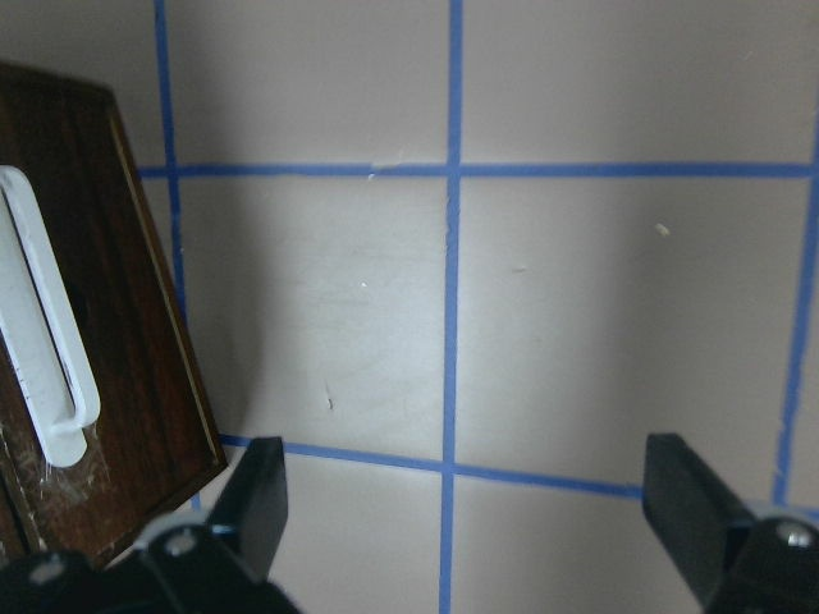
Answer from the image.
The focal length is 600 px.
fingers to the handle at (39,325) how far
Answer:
The straight-line distance between the gripper tips and the handle at (39,325) is 31.1 centimetres.
